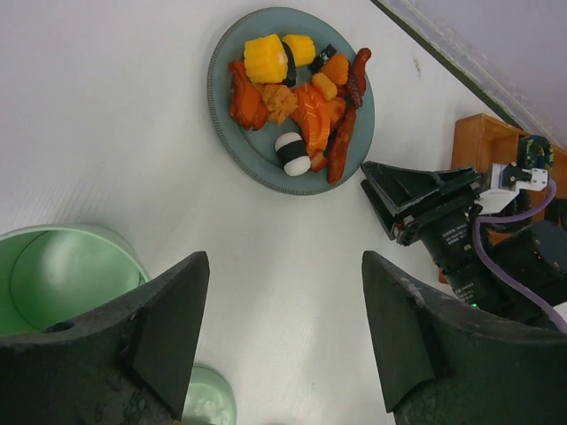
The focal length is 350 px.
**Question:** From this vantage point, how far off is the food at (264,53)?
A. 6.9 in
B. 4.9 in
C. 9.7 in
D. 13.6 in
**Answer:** D

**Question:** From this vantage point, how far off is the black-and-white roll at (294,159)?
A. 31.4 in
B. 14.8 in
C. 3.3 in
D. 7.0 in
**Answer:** B

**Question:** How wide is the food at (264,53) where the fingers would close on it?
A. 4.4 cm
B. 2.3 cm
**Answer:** A

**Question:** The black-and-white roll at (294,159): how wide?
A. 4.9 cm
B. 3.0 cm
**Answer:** B

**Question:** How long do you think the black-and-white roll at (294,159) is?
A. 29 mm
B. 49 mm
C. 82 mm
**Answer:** B

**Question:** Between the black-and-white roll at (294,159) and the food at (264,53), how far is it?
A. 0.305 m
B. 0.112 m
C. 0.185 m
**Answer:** B

